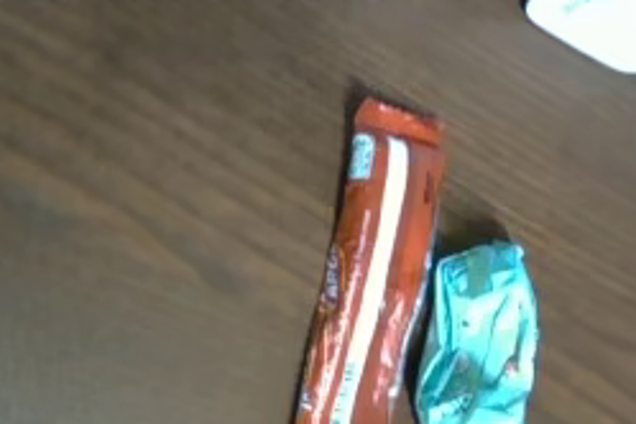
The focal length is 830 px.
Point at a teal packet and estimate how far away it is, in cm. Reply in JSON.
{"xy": [476, 379], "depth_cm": 36.1}
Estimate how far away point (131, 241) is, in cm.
32.5
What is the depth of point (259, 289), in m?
0.348
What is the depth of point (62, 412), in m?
0.313
